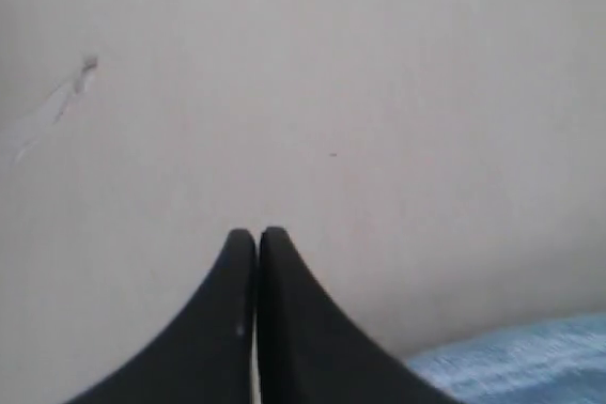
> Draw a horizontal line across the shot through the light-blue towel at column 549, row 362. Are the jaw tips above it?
Yes.
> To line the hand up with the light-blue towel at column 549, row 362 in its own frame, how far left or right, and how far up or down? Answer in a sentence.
Go 11.5 cm right and 8.9 cm down.
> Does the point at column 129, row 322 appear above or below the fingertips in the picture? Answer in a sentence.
In the picture, the point at column 129, row 322 is below the fingertips.
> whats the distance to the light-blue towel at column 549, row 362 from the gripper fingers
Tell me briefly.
15.8 cm from the fingertips.
